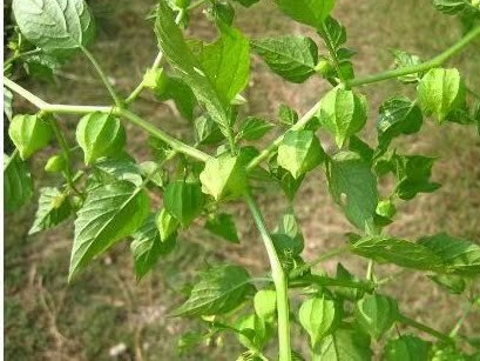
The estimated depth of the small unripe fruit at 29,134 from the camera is 0.667 metres.
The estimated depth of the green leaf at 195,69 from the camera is 0.583 metres.
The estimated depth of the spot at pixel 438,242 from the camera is 0.675 metres.
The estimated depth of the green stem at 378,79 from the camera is 0.617 metres.
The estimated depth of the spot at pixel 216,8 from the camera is 0.721 metres.
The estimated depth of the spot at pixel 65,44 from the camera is 0.701 metres.
